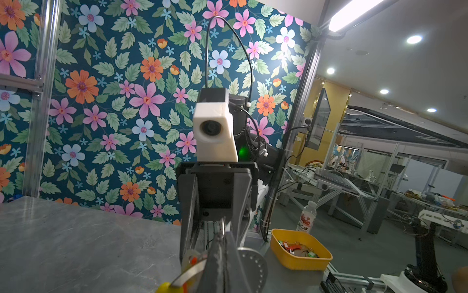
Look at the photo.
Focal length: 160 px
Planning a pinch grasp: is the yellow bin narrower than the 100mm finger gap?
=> no
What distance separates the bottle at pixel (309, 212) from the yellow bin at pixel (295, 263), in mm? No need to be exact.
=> 302mm
